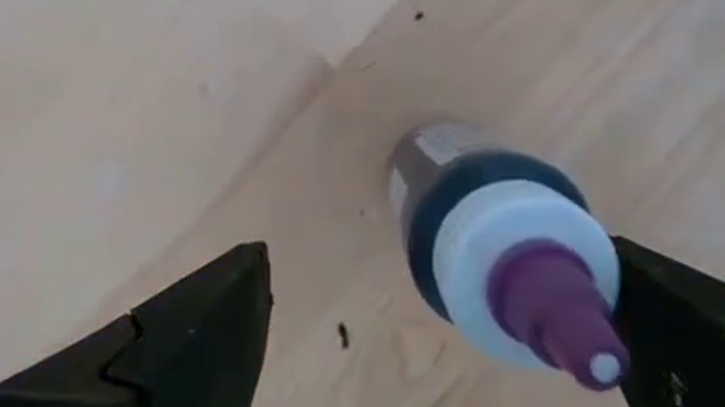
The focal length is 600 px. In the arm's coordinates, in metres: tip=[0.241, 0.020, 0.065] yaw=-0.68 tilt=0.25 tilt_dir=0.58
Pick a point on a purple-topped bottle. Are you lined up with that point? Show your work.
Purple-topped bottle: at (515, 263)
Where the gripper would land: (424, 252)
Error right in the image ≈ 0.009 m
Error up in the image ≈ 0.005 m
Image right, in the arm's axes = (cos(yaw), sin(yaw)) = (cos(-0.68), sin(-0.68)) = (0.778, -0.629)
Image up, in the arm's axes = (-sin(yaw), cos(yaw)) = (0.629, 0.778)
Move = error right * image right + error up * image up = 0.009 * (0.778, -0.629) + 0.005 * (0.629, 0.778) = (0.010, -0.002) m
Goal = tip + move = (0.241, 0.020) + (0.010, -0.002) = (0.251, 0.018) m
Distance to move = sqrt(0.010^2 + (-0.002)^2) = 0.010 m
Lined up (within 0.02 m)? 0.010 < 0.02, so yes
